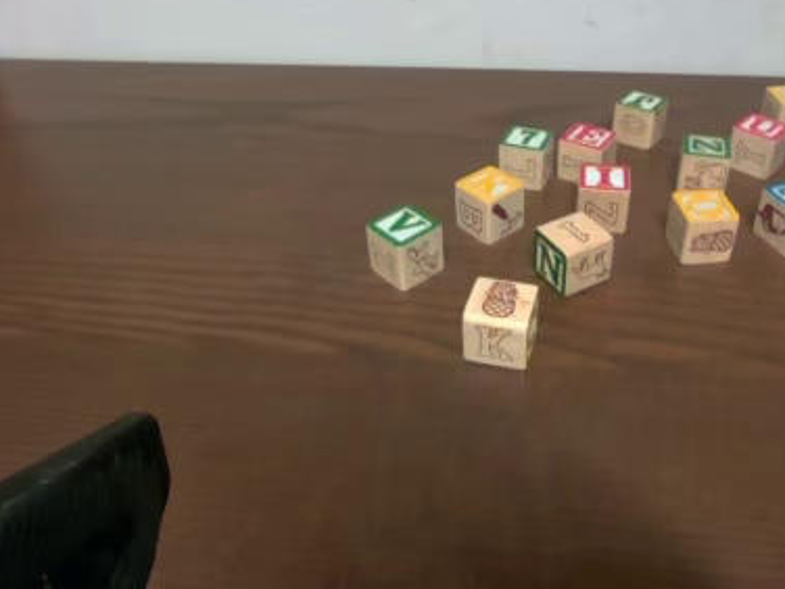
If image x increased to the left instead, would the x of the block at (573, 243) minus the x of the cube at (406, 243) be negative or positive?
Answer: Negative
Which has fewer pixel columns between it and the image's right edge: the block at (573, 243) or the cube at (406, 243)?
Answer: The block
